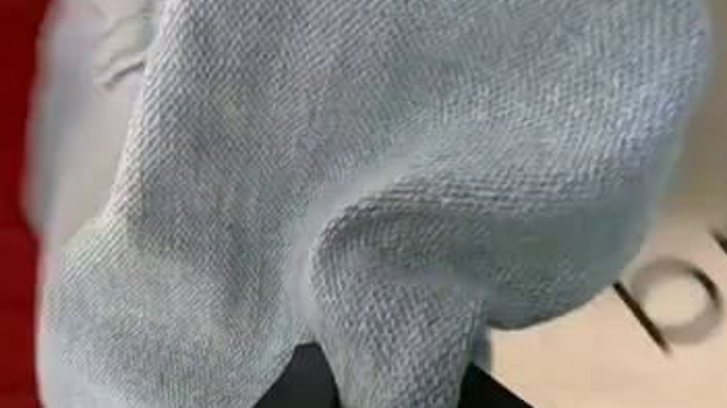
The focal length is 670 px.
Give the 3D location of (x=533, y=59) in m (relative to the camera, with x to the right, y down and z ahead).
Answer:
(0.023, -0.020, 0.096)

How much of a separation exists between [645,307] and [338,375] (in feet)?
0.425

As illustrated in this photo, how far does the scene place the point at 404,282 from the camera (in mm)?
83

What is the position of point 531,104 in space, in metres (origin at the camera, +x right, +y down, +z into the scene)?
(0.022, -0.013, 0.095)

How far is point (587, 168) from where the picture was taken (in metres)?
0.090

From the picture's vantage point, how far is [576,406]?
192mm

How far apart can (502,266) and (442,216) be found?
0.011m

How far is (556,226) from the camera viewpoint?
3.54 inches

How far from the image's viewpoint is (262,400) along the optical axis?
0.082 m

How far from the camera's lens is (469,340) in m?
0.079

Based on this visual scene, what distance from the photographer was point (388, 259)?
0.086 metres

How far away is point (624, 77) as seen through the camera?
0.093 meters

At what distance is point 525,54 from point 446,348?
0.044 m

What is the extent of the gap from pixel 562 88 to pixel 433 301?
1.38 inches

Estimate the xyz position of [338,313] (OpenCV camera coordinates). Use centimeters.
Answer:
(-0.3, 1.4, 8.3)

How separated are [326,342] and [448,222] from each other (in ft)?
0.071

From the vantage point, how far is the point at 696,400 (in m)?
0.175
